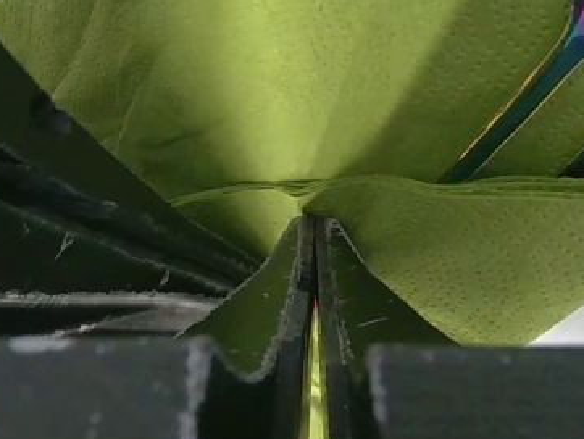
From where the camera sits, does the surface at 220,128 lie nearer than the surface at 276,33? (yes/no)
no
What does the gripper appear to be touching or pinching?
The edge of a folded, dimpled sheet
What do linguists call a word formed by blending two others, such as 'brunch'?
A word made by blending two others is called a portmanteau, or a blend.
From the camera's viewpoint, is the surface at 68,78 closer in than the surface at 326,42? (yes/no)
no
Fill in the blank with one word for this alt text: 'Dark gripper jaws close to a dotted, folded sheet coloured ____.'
Green
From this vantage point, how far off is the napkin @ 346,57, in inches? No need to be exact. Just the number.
5
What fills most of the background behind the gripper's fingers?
Soft, textured yellow-green material
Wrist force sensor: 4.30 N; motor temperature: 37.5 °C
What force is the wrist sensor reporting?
The wrist sensor is reporting a force of 4.30 N.
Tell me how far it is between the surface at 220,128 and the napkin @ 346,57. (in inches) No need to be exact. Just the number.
2
